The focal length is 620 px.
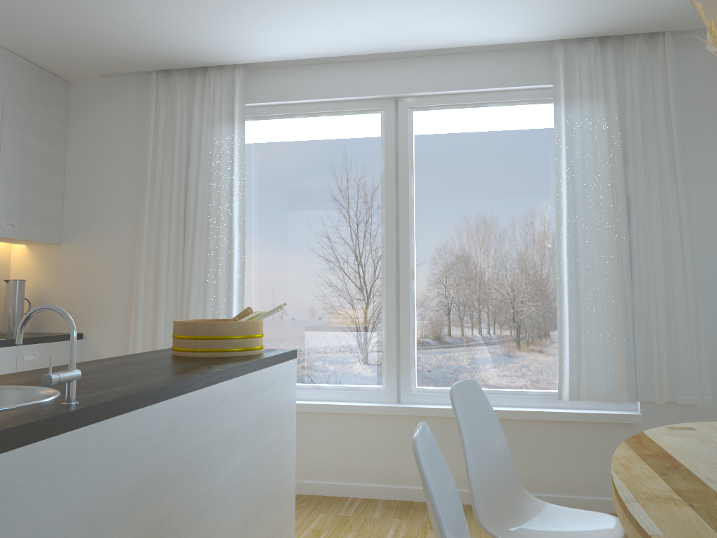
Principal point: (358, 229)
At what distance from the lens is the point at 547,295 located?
371 centimetres

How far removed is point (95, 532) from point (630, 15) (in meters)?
3.39

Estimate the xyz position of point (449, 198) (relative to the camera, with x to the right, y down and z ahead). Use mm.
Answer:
(572, -196, 3881)

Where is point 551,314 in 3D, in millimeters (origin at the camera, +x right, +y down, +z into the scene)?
(1149, 502, 3691)

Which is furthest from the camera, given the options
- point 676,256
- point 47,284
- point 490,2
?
point 47,284

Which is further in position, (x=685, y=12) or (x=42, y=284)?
(x=42, y=284)

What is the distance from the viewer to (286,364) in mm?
2654

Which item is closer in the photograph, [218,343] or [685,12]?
[218,343]

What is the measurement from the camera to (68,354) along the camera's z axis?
401 cm

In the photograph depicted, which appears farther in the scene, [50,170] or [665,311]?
[50,170]

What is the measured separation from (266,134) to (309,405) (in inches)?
70.0

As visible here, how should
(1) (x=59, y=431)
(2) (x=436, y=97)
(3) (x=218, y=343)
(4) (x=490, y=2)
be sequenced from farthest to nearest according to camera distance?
(2) (x=436, y=97) > (4) (x=490, y=2) > (3) (x=218, y=343) > (1) (x=59, y=431)

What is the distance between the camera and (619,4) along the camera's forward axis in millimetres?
3235

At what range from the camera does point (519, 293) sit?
3.74 meters

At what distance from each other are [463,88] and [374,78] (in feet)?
1.88

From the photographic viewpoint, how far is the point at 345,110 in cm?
404

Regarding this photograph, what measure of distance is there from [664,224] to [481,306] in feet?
3.70

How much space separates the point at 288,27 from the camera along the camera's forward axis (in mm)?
3508

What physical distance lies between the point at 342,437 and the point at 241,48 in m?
2.45

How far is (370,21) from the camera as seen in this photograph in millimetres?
3430

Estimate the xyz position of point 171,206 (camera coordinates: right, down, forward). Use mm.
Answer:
(-1228, -154, 4062)

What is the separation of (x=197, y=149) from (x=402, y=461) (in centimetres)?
235

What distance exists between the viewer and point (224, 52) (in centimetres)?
386
